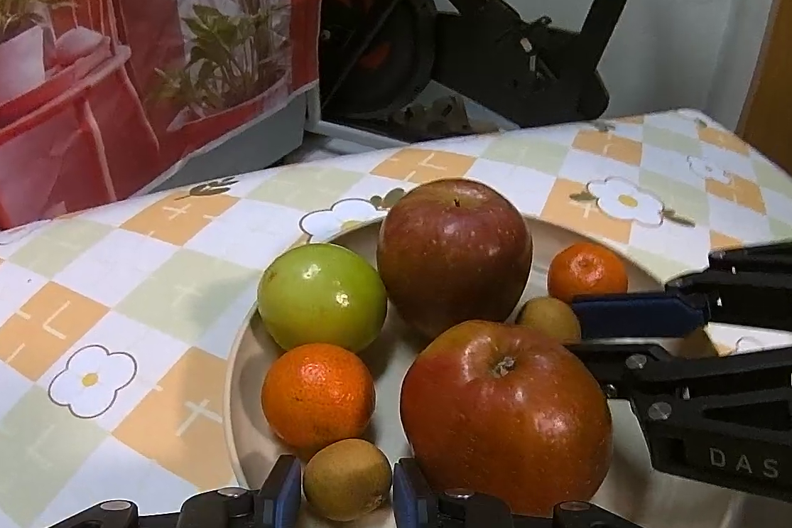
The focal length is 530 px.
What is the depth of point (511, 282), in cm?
19.3
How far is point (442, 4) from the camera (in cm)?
100.5
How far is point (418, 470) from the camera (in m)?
0.14
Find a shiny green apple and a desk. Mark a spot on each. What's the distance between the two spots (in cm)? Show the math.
Shiny green apple: at (323, 296), depth ≈ 18.5 cm
Desk: at (0, 325), depth ≈ 24.4 cm
Difference across the image ≈ 17.8 cm
Depth difference = 24.4 − 18.5 = 5.9 cm
Total distance = √(difference across the image² + depth difference²) = √(17.8² + 5.9²) = 18.8 cm
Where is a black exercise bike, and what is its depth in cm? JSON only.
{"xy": [497, 26], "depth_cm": 84.7}
